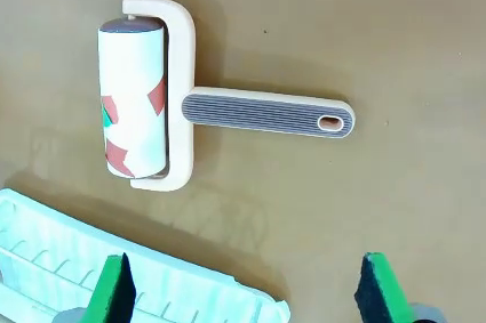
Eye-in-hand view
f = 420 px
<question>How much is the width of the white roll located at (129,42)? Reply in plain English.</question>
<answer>Around 4.1 cm, I'd say.</answer>
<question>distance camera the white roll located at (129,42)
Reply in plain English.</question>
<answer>It's about 22.9 cm away.</answer>
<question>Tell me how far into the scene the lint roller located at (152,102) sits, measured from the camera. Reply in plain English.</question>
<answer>25.4 cm or so.</answer>
